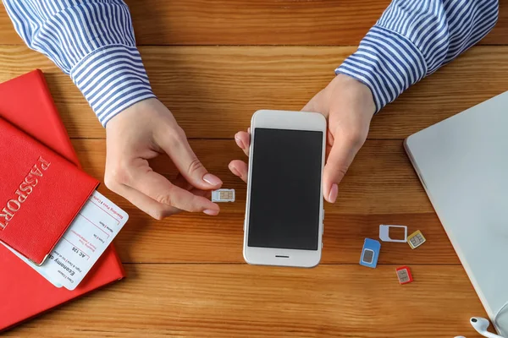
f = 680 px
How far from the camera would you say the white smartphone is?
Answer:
60.3cm
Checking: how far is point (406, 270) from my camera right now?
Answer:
63.1cm
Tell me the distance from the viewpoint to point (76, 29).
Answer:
60.3cm
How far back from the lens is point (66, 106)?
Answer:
65.6cm
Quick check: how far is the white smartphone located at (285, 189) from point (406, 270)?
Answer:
14.0cm
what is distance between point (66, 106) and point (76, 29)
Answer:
8.6cm
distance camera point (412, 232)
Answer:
63.9cm
